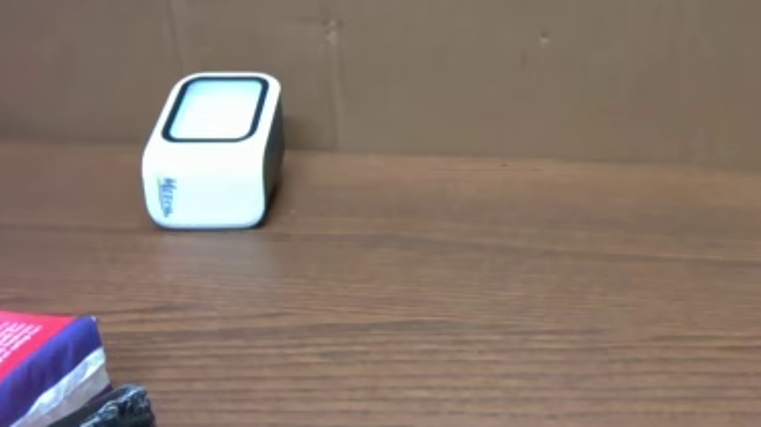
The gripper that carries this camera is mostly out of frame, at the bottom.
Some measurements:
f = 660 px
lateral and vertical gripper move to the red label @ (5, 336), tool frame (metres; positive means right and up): (-0.216, -0.118)
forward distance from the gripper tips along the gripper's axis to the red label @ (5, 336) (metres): 0.171
